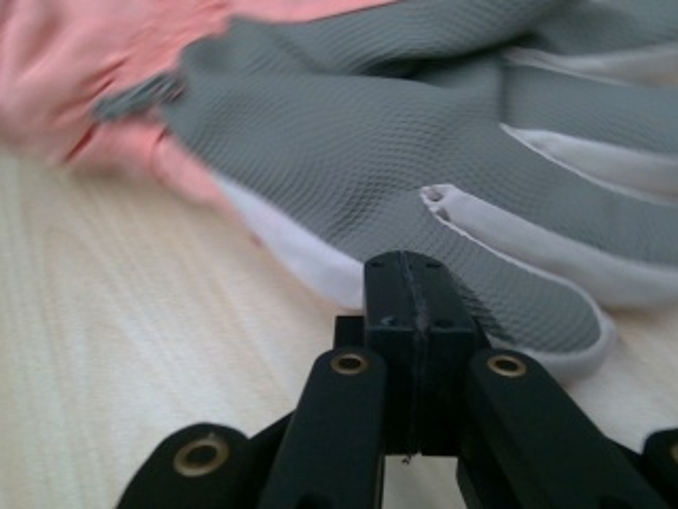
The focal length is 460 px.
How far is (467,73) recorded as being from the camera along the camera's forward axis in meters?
0.138

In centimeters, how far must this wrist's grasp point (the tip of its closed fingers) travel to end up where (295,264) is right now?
2.4

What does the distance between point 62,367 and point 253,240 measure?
66 millimetres

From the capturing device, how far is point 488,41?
0.433 feet

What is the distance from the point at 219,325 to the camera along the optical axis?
0.133m

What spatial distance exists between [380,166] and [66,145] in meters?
0.115

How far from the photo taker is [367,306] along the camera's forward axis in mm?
82

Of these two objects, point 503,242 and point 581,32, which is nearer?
point 503,242

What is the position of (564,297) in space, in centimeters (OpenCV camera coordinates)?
(4.6, 0.9, 9.2)

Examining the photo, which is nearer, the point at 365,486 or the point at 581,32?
the point at 365,486

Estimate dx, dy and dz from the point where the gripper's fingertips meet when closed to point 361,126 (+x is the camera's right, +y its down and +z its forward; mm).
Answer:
(-7, -39, 4)

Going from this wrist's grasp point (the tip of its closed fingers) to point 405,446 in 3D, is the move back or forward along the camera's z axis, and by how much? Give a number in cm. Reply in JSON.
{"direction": "back", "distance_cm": 3.4}

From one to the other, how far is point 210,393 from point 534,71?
0.135 m

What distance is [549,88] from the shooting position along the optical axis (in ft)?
0.427

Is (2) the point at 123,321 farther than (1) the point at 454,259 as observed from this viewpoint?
Yes

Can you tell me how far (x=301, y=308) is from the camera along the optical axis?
4.96 inches

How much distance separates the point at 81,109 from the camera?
15.2 cm

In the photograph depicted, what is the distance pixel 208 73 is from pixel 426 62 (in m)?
0.071

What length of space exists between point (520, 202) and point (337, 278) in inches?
1.78

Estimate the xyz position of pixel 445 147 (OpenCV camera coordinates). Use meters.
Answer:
(0.026, -0.026, 0.111)

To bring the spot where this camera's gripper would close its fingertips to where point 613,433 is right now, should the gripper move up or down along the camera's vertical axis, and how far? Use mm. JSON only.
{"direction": "down", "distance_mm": 35}

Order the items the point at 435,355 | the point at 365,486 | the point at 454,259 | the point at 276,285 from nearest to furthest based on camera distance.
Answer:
the point at 365,486
the point at 435,355
the point at 454,259
the point at 276,285

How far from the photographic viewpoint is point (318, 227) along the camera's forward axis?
0.114 m

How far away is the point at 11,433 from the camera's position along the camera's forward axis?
0.130m

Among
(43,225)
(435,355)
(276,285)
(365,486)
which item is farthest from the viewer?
(43,225)

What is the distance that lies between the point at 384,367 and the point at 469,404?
0.014 m

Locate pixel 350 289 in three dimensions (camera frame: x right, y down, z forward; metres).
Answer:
(0.003, 0.008, 0.107)
